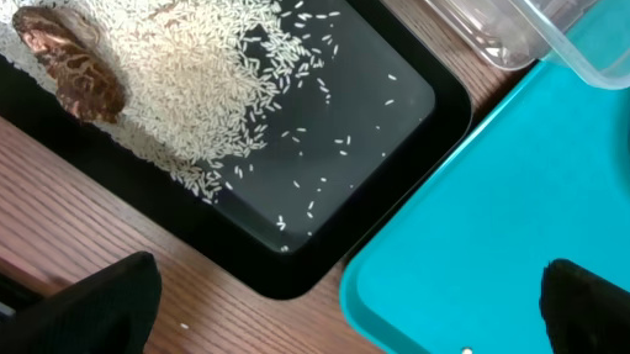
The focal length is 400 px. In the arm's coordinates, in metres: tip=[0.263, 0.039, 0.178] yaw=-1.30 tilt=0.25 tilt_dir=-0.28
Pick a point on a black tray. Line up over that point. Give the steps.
Black tray: at (279, 260)
Spot straight below the gripper: (315, 116)
Gap right in the picture: about -0.028 m
Gap up in the picture: about -0.107 m
Picture right, in the arm's axes = (cos(yaw), sin(yaw)) = (cos(-1.30), sin(-1.30)) = (0.267, -0.964)
Picture up, in the arm's axes = (-sin(yaw), cos(yaw)) = (0.964, 0.267)
Move = gap right * picture right + gap up * picture up = -0.028 * (0.267, -0.964) + (-0.107) * (0.964, 0.267) = (-0.111, -0.002) m
Target = tip + move = (0.263, 0.039) + (-0.111, -0.002) = (0.152, 0.037) m
Distance to move = sqrt((-0.111)^2 + (-0.002)^2) = 0.111 m
Lined up already (within 0.02 m)? 0.111 >= 0.02, so no
